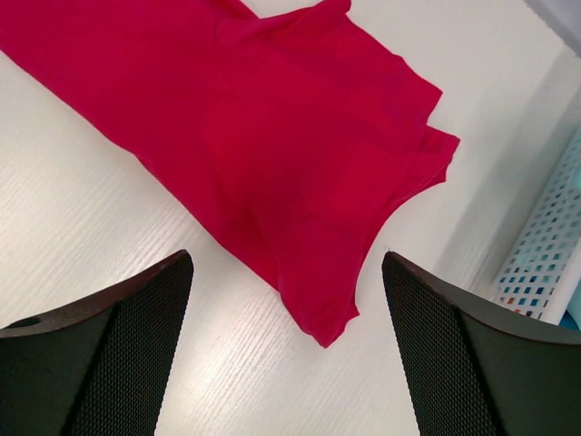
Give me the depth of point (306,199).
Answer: 0.298 m.
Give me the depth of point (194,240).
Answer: 0.287 m.
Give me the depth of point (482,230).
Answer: 0.346 m.
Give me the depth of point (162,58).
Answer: 0.279 m.
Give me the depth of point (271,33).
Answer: 0.286 m.
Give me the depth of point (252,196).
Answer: 0.290 m.
